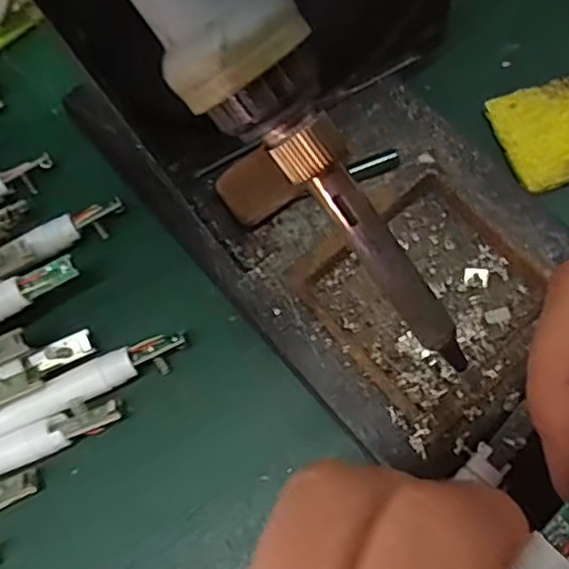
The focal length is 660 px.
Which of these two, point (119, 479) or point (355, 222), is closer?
point (355, 222)

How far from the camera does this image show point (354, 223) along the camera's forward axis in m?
0.117

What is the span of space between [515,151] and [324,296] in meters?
0.089

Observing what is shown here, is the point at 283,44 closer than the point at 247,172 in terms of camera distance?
Yes

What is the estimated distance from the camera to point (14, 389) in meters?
0.226

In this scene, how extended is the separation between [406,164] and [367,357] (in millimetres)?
71

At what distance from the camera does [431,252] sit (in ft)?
0.754

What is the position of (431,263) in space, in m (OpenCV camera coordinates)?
(0.052, -0.008, 0.229)

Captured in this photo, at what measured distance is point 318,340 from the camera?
219 millimetres

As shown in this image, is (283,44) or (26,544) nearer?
(283,44)

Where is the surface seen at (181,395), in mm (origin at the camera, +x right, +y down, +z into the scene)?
(-35, 38, 234)

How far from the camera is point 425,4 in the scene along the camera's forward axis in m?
0.219

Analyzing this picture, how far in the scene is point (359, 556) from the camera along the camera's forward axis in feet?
0.360

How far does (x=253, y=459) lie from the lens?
223 millimetres

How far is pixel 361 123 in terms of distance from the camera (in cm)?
24.1

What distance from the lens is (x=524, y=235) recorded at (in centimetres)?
21.8

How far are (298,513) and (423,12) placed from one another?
0.573 feet

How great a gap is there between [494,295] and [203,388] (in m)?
0.105

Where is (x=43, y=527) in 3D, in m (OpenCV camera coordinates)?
(-0.077, 0.078, 0.227)

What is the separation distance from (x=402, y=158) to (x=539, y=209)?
0.051 metres

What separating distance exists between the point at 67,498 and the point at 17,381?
4.2 cm
